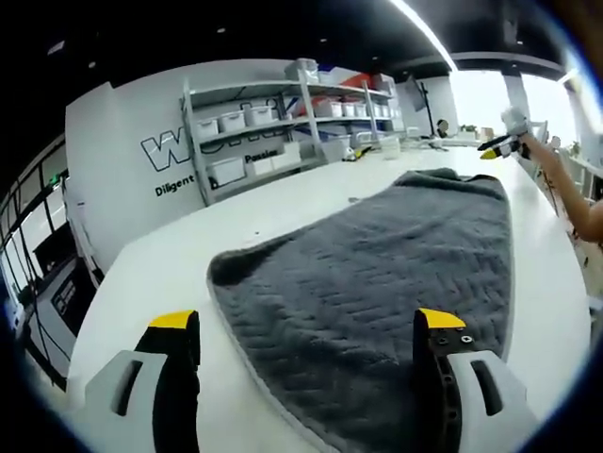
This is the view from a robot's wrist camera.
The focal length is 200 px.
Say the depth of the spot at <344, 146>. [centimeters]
266.8 centimeters
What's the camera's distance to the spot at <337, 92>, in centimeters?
293.3 centimeters
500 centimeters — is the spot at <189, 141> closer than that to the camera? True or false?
true
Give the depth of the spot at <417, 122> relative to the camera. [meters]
4.678 meters
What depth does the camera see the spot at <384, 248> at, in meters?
0.251 meters
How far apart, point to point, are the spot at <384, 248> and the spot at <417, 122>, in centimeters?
631.2 centimeters
